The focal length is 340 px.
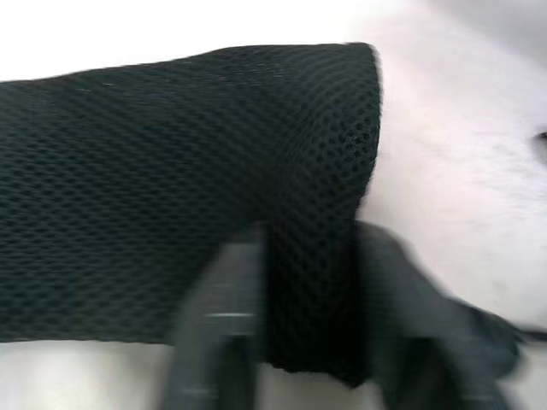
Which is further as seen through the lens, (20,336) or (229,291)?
(20,336)

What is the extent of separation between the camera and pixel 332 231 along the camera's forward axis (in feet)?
0.262

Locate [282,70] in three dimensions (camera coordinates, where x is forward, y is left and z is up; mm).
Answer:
(109, -3, 44)

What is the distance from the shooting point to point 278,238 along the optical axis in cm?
8.3

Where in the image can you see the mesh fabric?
(172, 189)

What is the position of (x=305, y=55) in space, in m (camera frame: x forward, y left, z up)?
(0.111, -0.011, 0.050)

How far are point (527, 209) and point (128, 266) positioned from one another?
129 millimetres

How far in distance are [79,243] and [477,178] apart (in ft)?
0.438

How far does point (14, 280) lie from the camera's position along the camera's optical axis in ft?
0.305

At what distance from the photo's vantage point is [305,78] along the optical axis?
0.104m

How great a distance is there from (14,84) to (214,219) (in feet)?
0.328

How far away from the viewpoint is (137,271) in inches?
3.57

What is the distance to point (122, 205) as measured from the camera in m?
0.102

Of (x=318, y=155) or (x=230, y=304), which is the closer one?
(x=230, y=304)

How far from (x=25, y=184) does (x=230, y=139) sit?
6.6 cm

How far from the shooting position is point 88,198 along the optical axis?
104 millimetres

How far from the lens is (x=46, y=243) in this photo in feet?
0.324
